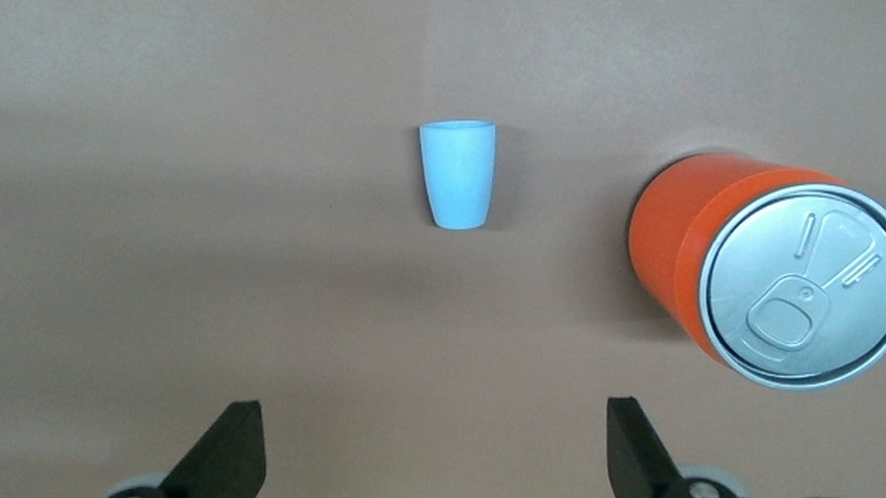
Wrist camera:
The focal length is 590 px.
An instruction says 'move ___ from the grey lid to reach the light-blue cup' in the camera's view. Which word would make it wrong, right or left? right
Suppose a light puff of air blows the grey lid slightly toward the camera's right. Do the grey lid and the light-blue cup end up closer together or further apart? further apart
